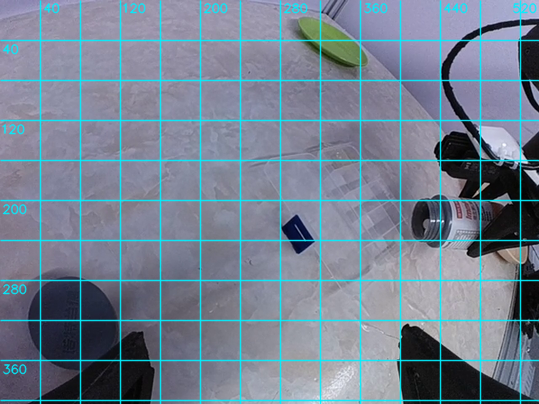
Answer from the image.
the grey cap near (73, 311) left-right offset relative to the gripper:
105 mm left
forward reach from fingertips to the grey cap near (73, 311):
26 mm
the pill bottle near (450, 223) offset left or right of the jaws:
161 mm right
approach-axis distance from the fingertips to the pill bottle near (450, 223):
138 mm
